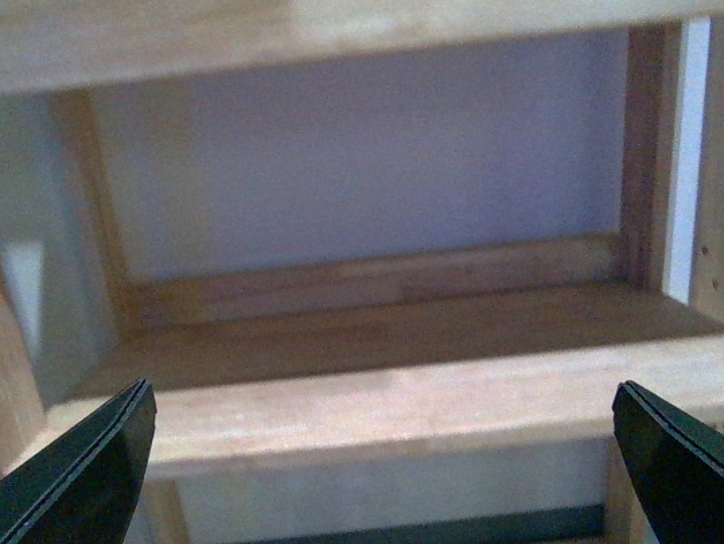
Q: how far pixel <697, 275> from the bare wooden shelf board @ <417, 392>
Report lengths in metres.
A: 0.354 metres
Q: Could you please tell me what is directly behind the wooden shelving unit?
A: A pale wall
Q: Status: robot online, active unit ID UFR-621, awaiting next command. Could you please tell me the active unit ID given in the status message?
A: The active unit ID is UFR-621.
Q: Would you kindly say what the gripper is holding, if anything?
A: The gripper does not appear to be holding anything.
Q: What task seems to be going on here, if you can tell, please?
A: Possibly approaching or inspecting a shelf
